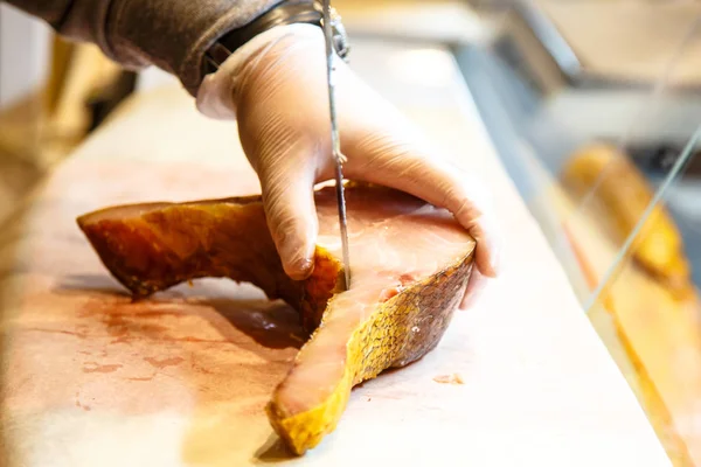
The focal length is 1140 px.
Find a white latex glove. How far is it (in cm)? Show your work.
Position in the image: (305, 153)
Edges: (221, 69), (497, 258)
Size in pixels = sqrt((497 - 221)^2 + (258 - 69)^2) = 335 px
Real size ≈ 18.3 cm
Depth = focal length * real size / size in pixels = 1140 * 18.3 / 335 = 62.3 cm
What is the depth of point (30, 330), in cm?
61.8
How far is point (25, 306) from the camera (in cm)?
64.8
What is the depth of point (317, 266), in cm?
59.8
